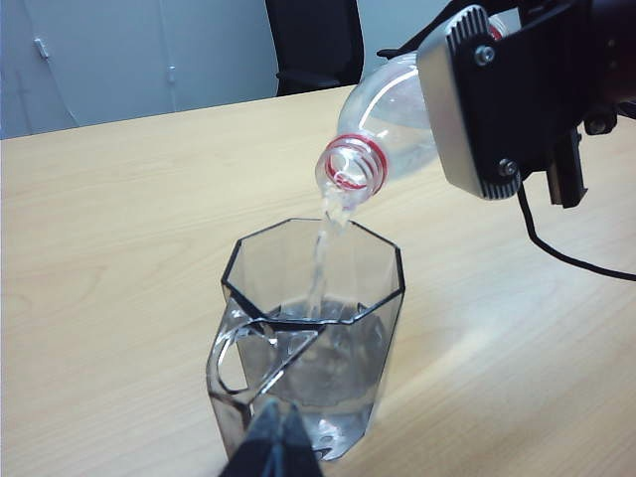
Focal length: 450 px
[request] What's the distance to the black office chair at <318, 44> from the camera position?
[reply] 165.1 centimeters
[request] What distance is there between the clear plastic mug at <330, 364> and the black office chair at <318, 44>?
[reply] 165.9 centimeters
